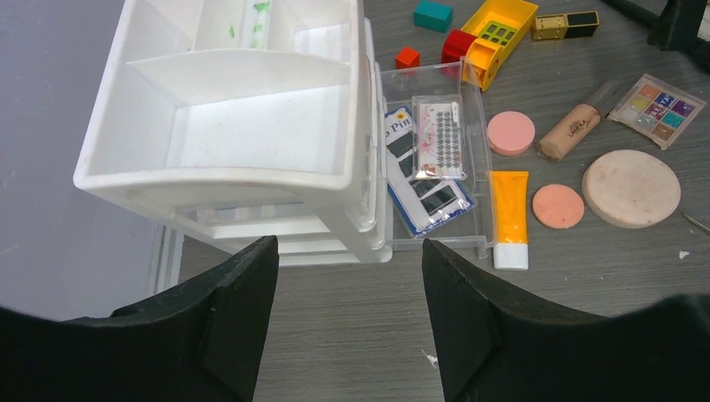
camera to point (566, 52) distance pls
474 millimeters.
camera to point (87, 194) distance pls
454 millimeters.
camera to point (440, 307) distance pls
116 millimeters.
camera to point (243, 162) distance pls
268 millimeters.
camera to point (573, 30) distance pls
467 millimeters.
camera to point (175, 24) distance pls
294 millimeters.
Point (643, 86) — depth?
The depth is 431 millimeters.
